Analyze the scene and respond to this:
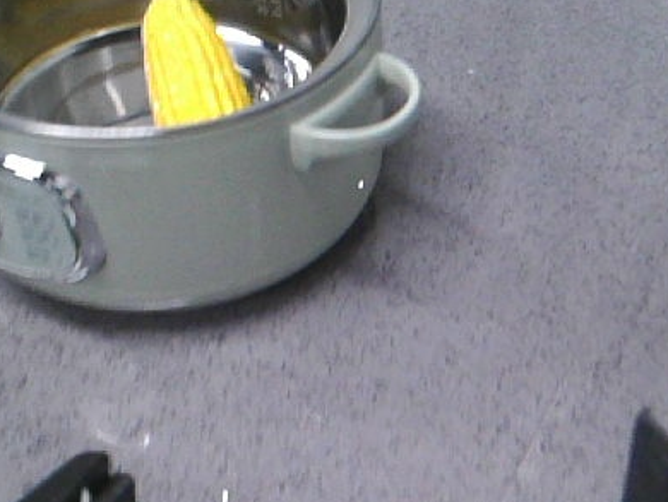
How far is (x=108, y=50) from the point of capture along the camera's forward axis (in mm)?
524

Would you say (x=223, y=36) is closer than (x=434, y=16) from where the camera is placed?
Yes

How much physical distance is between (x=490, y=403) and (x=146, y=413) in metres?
0.169

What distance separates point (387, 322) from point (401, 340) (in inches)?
0.52

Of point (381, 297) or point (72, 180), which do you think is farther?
point (381, 297)

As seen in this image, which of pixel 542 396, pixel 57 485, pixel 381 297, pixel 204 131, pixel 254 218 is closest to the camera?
pixel 57 485

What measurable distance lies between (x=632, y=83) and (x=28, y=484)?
46.5 cm

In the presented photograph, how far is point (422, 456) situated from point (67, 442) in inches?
6.58

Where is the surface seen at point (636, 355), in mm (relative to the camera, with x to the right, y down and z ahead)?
(158, 55, 438)

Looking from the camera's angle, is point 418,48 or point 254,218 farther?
point 418,48

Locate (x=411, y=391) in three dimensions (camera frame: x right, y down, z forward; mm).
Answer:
(39, 71, 421)

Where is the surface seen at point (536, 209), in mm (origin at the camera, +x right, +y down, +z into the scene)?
(123, -25, 510)

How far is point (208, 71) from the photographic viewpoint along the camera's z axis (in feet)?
1.441

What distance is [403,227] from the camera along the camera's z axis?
49.8cm

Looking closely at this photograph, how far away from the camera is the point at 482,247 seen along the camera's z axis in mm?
487

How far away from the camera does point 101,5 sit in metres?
0.518

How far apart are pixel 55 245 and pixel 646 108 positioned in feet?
1.319

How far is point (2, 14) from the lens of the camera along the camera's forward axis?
18.66 inches

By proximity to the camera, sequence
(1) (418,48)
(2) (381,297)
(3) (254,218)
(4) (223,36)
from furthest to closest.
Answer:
(1) (418,48) → (4) (223,36) → (2) (381,297) → (3) (254,218)

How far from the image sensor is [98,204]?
14.33 inches

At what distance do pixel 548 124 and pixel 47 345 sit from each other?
34.4cm

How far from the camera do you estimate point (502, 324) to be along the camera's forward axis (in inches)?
17.72

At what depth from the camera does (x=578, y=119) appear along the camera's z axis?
568 mm
